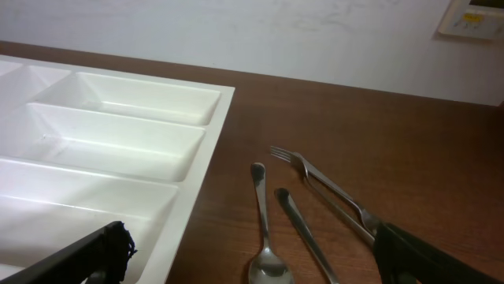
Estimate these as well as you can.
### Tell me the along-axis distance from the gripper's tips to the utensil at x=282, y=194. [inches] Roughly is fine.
The approach depth from the fingertips to the utensil at x=282, y=194 is about 7 in.

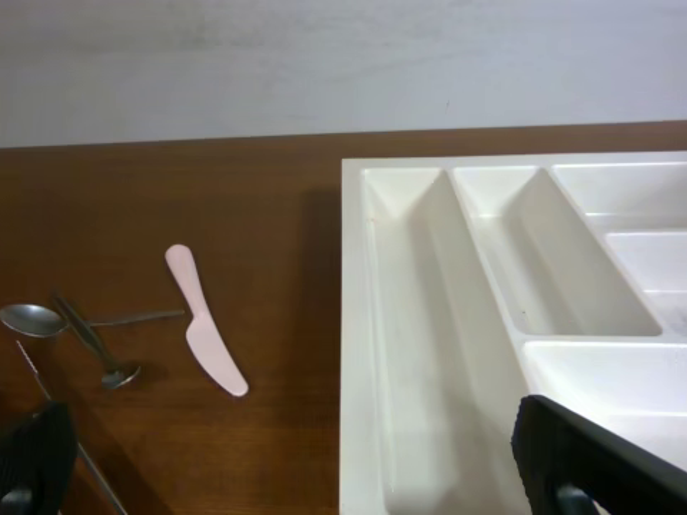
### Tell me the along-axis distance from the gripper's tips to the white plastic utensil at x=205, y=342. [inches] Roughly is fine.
The approach depth from the fingertips to the white plastic utensil at x=205, y=342 is about 8 in.

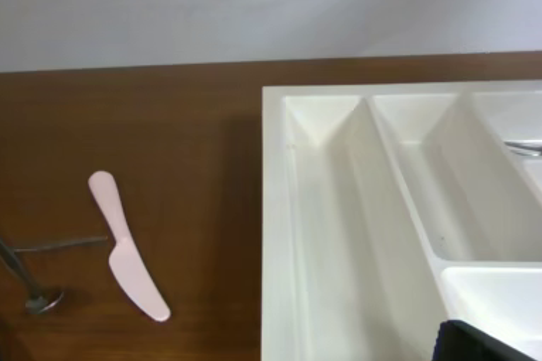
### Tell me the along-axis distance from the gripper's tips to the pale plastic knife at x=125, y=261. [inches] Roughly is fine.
The approach depth from the fingertips to the pale plastic knife at x=125, y=261 is about 8 in.

